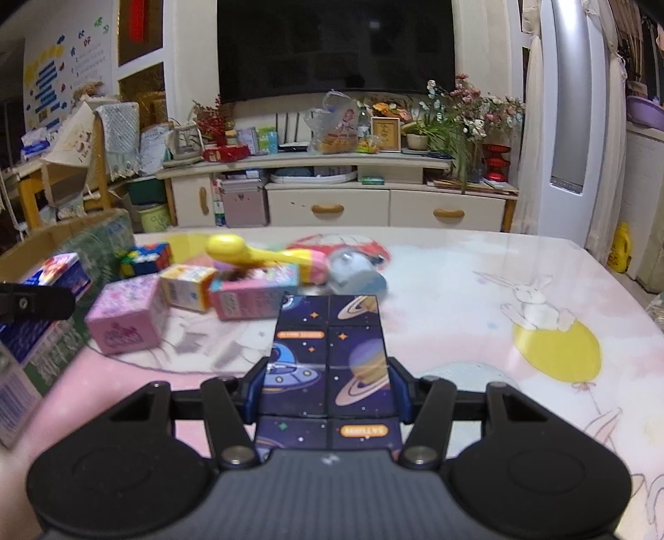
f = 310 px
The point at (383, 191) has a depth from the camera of 48.1 in.
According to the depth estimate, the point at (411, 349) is 9.7 in from the camera.
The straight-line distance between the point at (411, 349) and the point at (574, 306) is 8.6 in.
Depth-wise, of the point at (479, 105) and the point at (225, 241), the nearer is the point at (225, 241).
